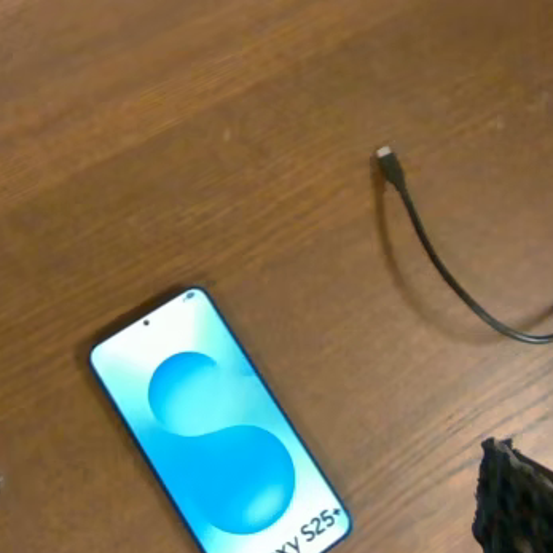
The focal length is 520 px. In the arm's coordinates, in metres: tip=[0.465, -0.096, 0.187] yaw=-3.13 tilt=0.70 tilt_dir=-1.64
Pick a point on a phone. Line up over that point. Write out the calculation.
Phone: pixel (247, 486)
Where the gripper would land: (213, 435)
Error right in the image: about 0.019 m
Error up in the image: about -0.026 m
Image right, in the arm's axes = (cos(yaw), sin(yaw)) = (cos(-3.13), sin(-3.13)) = (-1.000, -0.012)
Image up, in the arm's axes = (-sin(yaw), cos(yaw)) = (0.012, -1.000)
Move = error right * image right + error up * image up = 0.019 * (-1.000, -0.012) + (-0.026) * (0.012, -1.000) = (-0.019, 0.026) m
Target = tip + move = (0.465, -0.096) + (-0.019, 0.026) = (0.446, -0.070) m
Distance to move = sqrt((-0.019)^2 + 0.026^2) = 0.032 m
Lined up before moving (within 0.02 m)? 0.032 >= 0.02, so no
